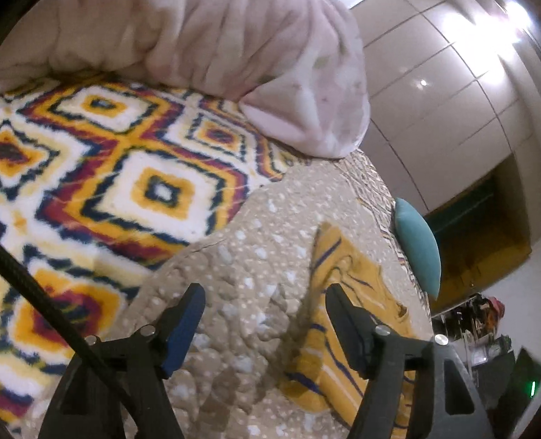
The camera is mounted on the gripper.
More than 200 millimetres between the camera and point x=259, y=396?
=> No.
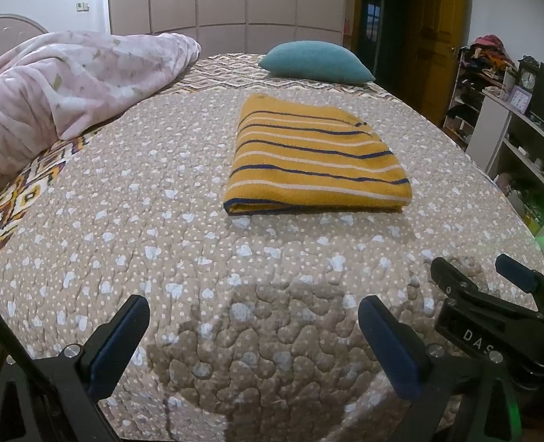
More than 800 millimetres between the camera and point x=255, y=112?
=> No.
